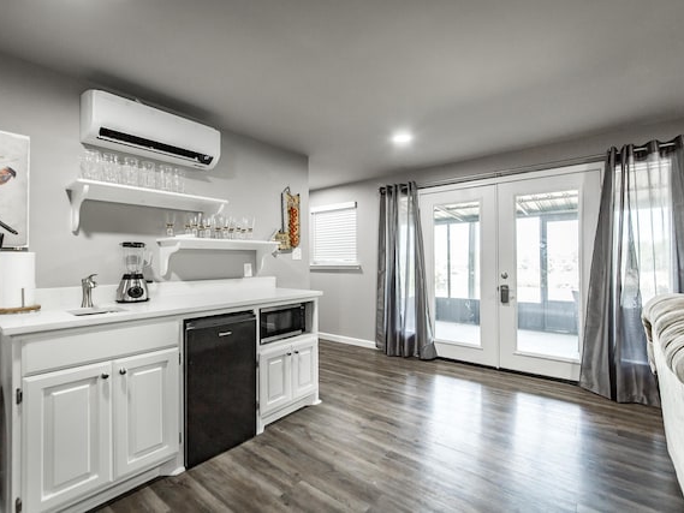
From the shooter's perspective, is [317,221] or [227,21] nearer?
[227,21]

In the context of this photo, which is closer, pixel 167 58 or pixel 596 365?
pixel 167 58

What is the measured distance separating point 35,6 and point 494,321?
426 centimetres

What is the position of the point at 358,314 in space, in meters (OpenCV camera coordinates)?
(0.25, 0.83, 5.03)

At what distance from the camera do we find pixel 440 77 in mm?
2251

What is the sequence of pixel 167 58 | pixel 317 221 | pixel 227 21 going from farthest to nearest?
pixel 317 221, pixel 167 58, pixel 227 21

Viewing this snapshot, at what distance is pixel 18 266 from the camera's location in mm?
1819

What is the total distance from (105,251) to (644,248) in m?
4.21

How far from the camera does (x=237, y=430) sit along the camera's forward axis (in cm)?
231

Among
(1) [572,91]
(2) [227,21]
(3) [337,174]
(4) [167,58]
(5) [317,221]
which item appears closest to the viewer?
(2) [227,21]

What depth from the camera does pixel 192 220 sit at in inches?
109

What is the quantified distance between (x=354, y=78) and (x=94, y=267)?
206 centimetres

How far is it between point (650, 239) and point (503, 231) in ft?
4.04

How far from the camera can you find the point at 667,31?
1.79m

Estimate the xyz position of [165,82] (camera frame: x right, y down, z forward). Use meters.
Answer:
(-1.16, -1.14, 2.31)

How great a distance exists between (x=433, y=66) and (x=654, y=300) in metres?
1.84

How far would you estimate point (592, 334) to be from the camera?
3.19 metres

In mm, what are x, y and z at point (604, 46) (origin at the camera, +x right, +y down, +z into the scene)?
(1456, -1169, 1910)

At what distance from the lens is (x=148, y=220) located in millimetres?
2531

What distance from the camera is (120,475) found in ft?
5.89

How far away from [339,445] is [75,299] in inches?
74.4

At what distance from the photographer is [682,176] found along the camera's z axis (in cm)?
281
